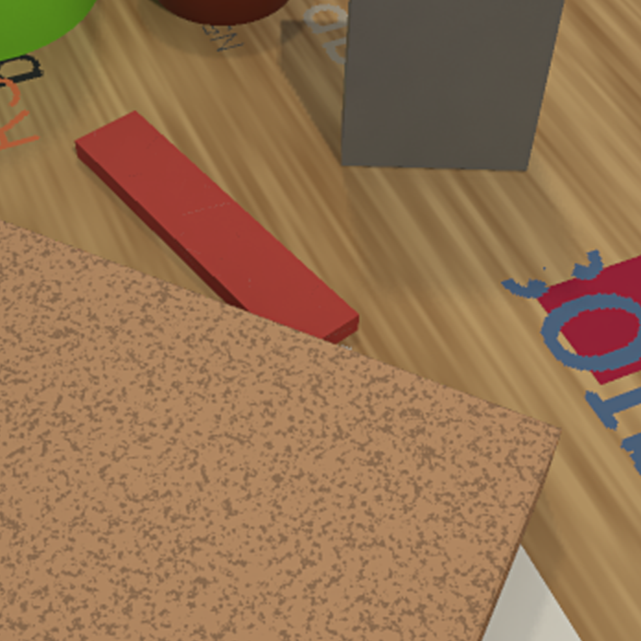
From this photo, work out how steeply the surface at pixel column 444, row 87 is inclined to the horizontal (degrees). ~90°
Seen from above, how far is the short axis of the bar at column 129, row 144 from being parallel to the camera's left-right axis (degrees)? ~42°
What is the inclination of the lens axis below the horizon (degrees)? ~51°
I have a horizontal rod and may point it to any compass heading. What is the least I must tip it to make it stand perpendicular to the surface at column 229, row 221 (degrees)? ~90°
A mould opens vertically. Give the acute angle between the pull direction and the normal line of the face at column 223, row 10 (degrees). ~75°
